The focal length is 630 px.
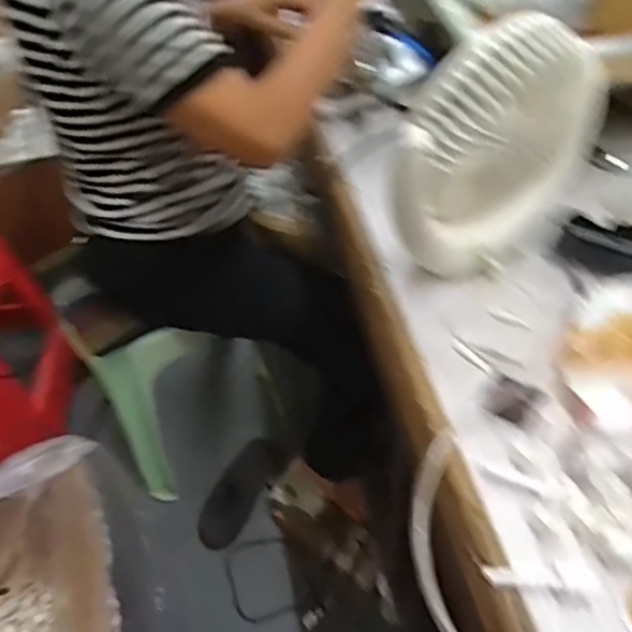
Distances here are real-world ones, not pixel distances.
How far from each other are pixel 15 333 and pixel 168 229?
749 mm

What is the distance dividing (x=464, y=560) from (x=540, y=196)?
34.3 cm

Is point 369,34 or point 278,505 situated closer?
point 369,34

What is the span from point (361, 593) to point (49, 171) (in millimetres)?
967

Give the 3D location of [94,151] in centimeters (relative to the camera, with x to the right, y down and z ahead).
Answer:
(-26.5, -19.7, 74.8)

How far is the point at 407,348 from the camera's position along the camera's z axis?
533mm

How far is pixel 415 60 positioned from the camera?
0.816 m

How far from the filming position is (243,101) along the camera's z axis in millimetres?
637

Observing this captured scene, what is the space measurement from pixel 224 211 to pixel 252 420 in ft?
2.145

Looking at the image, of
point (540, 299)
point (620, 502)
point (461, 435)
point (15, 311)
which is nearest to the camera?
point (620, 502)

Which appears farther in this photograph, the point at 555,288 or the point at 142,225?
the point at 142,225

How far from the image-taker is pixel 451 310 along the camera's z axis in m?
0.570

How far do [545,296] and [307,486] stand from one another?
693 mm

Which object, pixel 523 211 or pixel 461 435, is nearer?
pixel 461 435

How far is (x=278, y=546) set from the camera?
1148mm

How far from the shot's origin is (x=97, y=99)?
67.8 cm

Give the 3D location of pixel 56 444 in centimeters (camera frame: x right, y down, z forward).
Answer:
(-33.1, 16.4, 79.3)

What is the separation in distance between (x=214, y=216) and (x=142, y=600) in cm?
49.5

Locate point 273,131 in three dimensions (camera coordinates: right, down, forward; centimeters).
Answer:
(-4.6, -19.7, 67.1)

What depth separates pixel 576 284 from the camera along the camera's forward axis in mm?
564

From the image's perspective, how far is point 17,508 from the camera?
2.607ft

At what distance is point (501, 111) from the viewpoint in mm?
476

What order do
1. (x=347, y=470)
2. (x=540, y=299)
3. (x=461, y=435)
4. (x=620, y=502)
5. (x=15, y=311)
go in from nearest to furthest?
1. (x=620, y=502)
2. (x=461, y=435)
3. (x=540, y=299)
4. (x=347, y=470)
5. (x=15, y=311)
